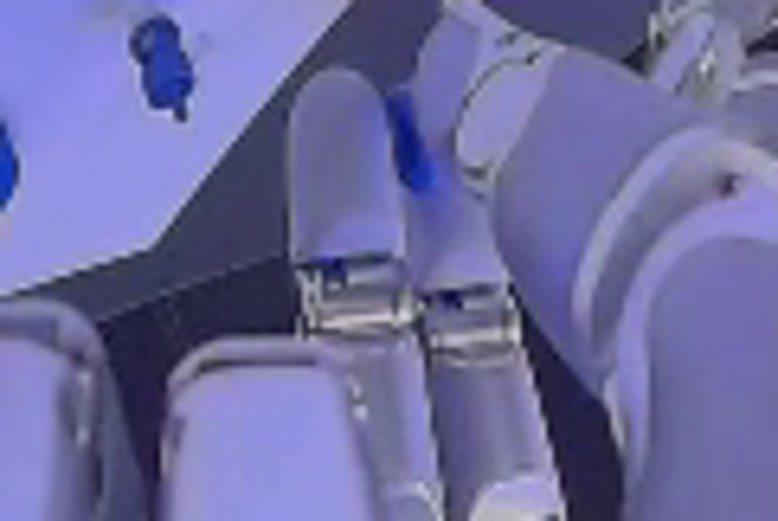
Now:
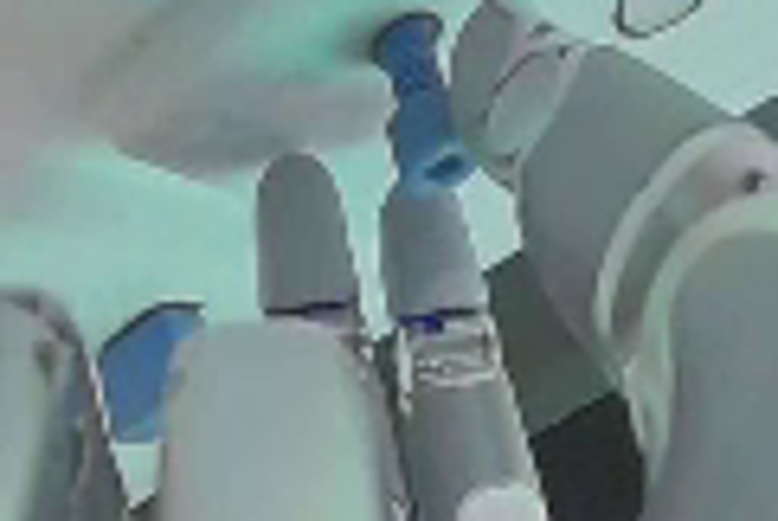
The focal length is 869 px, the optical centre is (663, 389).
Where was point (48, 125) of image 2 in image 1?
out of view
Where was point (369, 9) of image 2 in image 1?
out of view
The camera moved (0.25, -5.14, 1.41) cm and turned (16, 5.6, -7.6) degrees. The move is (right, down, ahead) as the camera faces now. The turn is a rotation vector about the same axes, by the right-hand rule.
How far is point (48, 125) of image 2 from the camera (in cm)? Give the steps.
In image 1: out of view, so can't triangulate
Depth by eye: about 10.1 cm
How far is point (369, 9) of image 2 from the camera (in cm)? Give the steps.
In image 1: out of view, so can't triangulate
Depth by eye: about 11.7 cm
